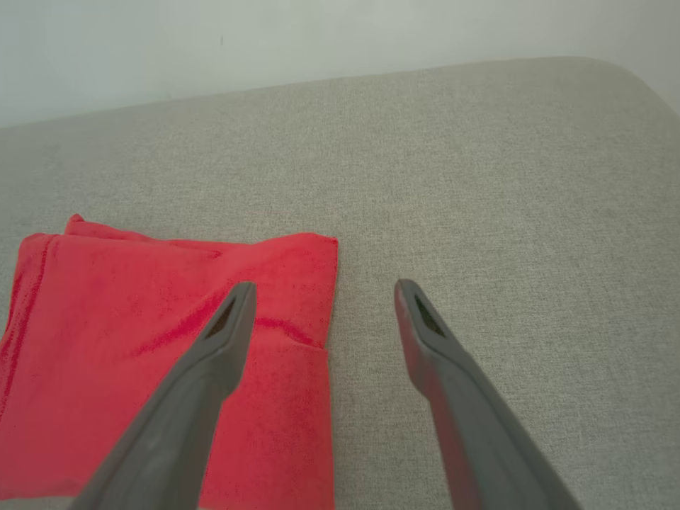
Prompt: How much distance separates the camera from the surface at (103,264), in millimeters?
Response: ~221 millimeters.

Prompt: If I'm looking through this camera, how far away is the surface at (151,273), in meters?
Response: ~0.217 meters.

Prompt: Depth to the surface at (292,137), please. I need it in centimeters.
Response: ~33.0 centimeters.

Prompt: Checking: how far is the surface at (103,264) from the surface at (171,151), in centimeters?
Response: ~15.8 centimeters.

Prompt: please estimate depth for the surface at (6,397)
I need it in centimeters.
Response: ~19.3 centimeters.

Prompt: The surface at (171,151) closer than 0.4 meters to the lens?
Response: Yes.

